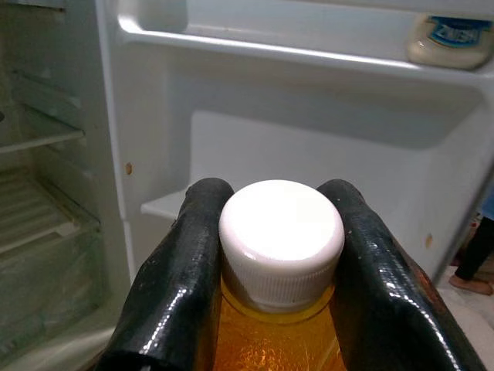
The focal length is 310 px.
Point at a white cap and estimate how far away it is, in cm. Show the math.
Pixel: (282, 235)
Edges: (281, 180), (281, 312)
Span in pixels = 312 - 180 = 132 px
True span ~ 3.0 cm
Depth = focal length * true span / span in pixels = 310 * 3.0 / 132 = 7.0 cm
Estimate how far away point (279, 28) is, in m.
0.302
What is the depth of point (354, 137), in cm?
32.7
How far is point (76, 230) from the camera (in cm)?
57.0
